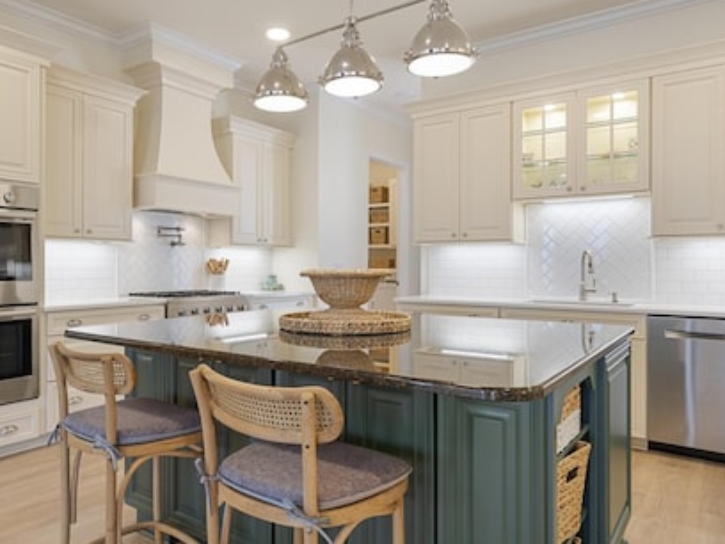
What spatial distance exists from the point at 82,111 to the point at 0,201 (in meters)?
1.05

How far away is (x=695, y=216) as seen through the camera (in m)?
3.91

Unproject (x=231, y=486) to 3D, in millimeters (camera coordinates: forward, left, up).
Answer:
(1489, 341, -557)

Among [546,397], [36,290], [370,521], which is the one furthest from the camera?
[36,290]

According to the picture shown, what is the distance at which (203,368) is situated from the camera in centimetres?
147

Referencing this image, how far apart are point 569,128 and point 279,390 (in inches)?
144

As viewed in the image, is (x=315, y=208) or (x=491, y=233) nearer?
(x=491, y=233)

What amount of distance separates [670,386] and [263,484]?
10.0 ft

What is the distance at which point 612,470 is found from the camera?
2164 mm

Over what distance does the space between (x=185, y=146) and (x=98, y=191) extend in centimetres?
87

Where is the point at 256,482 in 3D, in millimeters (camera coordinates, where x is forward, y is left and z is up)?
(1447, 268, -531)

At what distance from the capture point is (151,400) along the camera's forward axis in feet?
7.04

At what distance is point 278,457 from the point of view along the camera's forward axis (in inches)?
62.7

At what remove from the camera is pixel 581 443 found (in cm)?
198

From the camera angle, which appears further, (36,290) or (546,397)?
(36,290)

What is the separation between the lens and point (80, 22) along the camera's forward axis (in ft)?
14.3

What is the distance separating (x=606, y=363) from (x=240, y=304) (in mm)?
3562

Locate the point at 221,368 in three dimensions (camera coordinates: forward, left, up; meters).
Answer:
(2.09, 0.52, -0.35)

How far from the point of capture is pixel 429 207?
488 centimetres

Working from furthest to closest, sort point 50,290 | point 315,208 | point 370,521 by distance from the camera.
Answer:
1. point 315,208
2. point 50,290
3. point 370,521

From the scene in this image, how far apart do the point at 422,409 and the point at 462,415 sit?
14 centimetres

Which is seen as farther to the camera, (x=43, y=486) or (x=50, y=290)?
(x=50, y=290)

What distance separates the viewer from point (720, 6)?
406 centimetres
